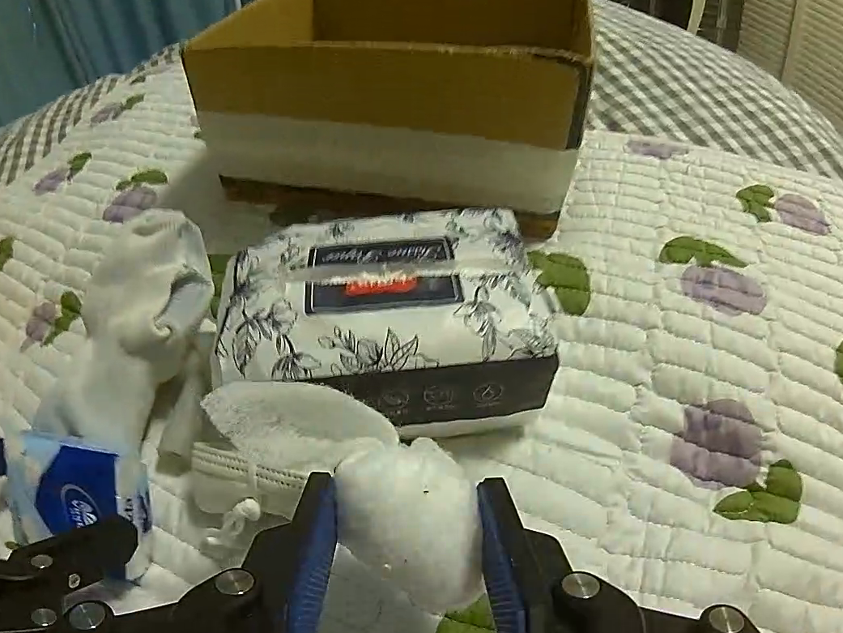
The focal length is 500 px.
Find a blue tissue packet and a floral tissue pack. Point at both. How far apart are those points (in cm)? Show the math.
Blue tissue packet: pixel (63, 482), depth ≈ 15.9 cm
Floral tissue pack: pixel (423, 314), depth ≈ 16.0 cm
Offset in the image plane ≈ 15.3 cm
Depth offset = 16.0 - 15.9 = 0.1 cm
Distance = √(offset in the image plane² + depth offset²) = √(15.3² + 0.1²) = 15.3 cm
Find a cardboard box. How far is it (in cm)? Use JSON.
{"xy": [414, 83], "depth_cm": 20.7}
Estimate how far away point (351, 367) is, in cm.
15.5
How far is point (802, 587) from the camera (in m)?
0.133
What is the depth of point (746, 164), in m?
0.287
